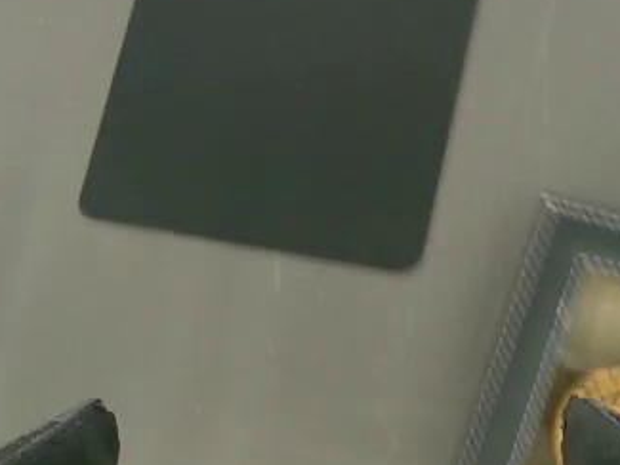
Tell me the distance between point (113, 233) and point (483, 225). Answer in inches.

9in

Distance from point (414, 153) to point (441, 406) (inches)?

6in

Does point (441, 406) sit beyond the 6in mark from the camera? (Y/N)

Y

